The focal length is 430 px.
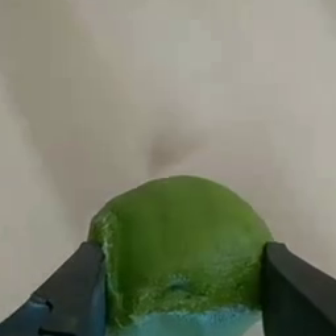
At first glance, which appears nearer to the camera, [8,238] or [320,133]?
[320,133]

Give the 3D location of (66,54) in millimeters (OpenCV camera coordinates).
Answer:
(-48, -53, 203)

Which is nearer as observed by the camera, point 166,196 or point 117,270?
point 117,270

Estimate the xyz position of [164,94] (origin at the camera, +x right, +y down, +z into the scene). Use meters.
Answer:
(-0.002, -0.032, 0.192)

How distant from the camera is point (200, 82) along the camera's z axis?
7.47 inches

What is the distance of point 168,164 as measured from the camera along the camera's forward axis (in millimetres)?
190

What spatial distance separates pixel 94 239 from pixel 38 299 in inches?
1.39

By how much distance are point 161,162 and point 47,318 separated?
5.05 inches

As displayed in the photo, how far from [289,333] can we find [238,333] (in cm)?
2.6

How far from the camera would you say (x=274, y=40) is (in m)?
0.185

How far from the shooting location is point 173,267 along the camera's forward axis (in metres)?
0.097

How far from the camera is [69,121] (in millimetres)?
200

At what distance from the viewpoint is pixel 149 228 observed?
4.08 inches

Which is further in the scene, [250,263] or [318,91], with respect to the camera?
[318,91]

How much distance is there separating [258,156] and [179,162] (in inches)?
1.33

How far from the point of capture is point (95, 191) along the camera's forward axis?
0.196 m

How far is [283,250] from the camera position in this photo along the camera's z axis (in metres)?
0.099
